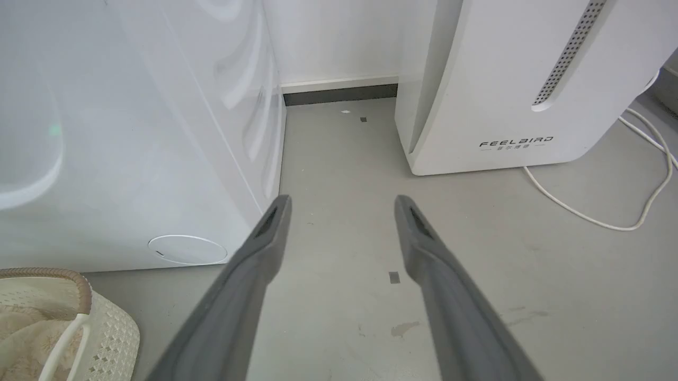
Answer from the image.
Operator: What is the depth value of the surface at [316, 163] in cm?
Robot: 64.4 cm.
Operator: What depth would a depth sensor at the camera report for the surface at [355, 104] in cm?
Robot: 79.3 cm.
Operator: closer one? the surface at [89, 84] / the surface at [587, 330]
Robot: The surface at [89, 84].
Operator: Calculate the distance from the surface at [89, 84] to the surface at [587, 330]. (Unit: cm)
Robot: 66.7 cm.
